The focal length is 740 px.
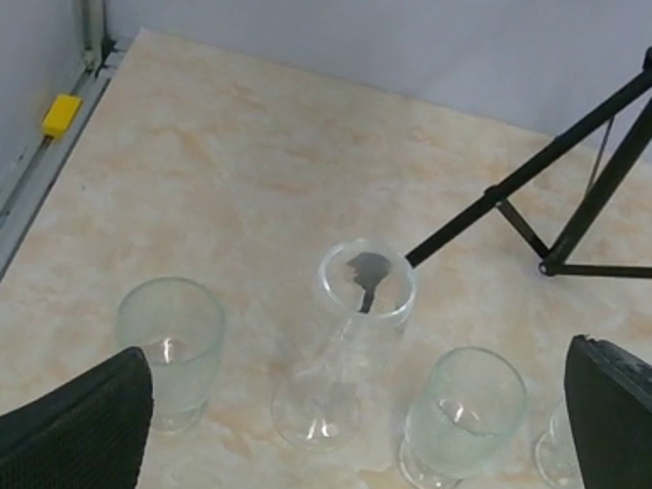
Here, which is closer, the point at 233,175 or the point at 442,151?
the point at 233,175

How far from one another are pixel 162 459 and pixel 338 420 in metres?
0.134

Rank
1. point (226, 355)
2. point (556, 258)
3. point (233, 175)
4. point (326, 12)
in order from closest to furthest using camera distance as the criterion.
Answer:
point (226, 355) < point (556, 258) < point (233, 175) < point (326, 12)

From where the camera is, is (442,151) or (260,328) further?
(442,151)

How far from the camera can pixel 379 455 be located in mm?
558

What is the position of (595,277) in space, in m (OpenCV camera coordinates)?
(0.269, 0.033, 0.717)

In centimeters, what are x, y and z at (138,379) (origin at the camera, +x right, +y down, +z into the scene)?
(-3.5, 2.5, 13.8)

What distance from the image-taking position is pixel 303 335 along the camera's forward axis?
2.012ft

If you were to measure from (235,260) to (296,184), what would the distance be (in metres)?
0.114

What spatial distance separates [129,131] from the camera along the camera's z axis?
28.49 inches

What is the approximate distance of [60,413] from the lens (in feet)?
0.344

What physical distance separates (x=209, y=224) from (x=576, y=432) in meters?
0.553

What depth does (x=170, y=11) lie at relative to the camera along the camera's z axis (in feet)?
2.657

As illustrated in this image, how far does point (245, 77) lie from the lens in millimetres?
809

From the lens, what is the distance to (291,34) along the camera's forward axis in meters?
0.807

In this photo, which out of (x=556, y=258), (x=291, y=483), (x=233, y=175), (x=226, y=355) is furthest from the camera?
(x=233, y=175)

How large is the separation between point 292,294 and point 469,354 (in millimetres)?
193

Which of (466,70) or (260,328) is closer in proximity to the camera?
(260,328)

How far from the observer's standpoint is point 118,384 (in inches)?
4.96

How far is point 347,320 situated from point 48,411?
32.0 cm

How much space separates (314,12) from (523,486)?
515mm

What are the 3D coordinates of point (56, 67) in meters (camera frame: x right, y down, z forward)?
(-0.276, -0.182, 0.774)

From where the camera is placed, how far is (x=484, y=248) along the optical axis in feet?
2.342
